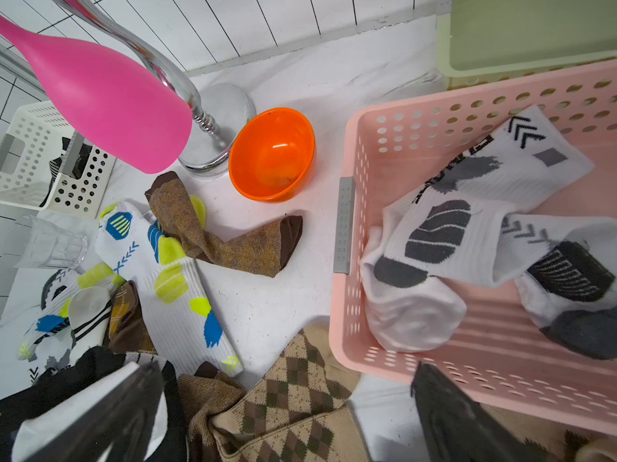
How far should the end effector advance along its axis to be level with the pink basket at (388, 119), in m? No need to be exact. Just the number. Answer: 0.20
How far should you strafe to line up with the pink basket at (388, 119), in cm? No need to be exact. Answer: right 9
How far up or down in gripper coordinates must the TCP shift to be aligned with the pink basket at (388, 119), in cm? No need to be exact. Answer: up 7
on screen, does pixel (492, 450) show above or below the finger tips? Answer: below
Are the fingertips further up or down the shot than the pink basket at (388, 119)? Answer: down
